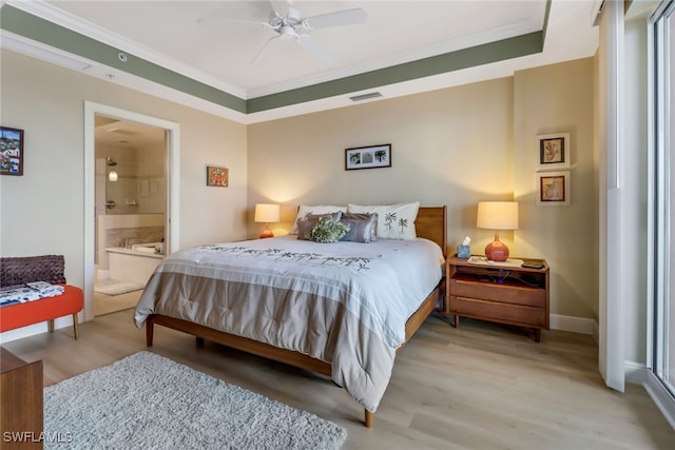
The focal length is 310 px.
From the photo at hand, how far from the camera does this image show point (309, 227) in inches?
131

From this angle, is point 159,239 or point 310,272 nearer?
point 310,272

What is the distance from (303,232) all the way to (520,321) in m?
2.19

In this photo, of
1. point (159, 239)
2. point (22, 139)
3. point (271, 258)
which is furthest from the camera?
point (159, 239)

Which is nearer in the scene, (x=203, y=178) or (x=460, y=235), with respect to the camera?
(x=460, y=235)

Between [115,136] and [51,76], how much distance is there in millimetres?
3205

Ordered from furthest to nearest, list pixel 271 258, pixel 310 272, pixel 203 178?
1. pixel 203 178
2. pixel 271 258
3. pixel 310 272

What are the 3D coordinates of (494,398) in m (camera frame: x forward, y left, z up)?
(1.84, -0.93, -1.03)

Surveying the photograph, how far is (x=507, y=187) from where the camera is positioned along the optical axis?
3.21 m

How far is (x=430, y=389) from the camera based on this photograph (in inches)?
76.3

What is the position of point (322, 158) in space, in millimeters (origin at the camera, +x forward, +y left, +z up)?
(4324, 213, 928)

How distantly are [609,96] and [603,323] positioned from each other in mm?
1437

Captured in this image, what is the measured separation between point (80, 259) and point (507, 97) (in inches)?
182

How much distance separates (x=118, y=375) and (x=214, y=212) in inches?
109

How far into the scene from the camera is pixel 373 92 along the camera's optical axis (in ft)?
11.9

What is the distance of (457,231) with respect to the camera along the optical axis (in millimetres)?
3451

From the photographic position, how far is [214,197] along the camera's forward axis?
452cm

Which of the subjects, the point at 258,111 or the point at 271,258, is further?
the point at 258,111

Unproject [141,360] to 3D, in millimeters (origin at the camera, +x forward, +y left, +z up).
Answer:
(2254, 1424, -990)

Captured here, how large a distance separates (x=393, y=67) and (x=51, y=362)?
4.00 m

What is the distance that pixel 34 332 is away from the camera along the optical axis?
9.11 feet

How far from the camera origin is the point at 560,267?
292 cm

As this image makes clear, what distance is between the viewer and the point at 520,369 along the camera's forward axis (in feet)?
7.13
